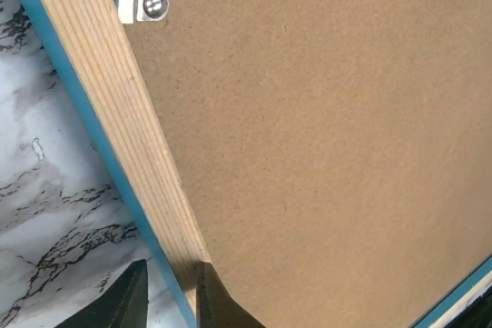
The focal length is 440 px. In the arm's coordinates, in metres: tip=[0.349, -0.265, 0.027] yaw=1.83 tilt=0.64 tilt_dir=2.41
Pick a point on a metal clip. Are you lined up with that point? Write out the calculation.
Metal clip: at (139, 5)
Going straight down, the gripper lands at: (169, 271)
Offset right in the picture ≈ -0.004 m
Offset up in the picture ≈ 0.083 m
Picture right, in the arm's axes = (cos(yaw), sin(yaw)) = (cos(1.83), sin(1.83)) = (-0.256, 0.967)
Picture up, in the arm's axes = (-sin(yaw), cos(yaw)) = (-0.967, -0.256)
Move = offset right · picture right + offset up · picture up = -0.004 · (-0.256, 0.967) + 0.083 · (-0.967, -0.256) = (-0.079, -0.025) m
Goal = tip + move = (0.349, -0.265) + (-0.079, -0.025) = (0.270, -0.290) m
Length of the move = √((-0.079)² + (-0.025)²) = 0.083 m
Lined up (within 0.02 m)? 0.083 ≥ 0.02, so no
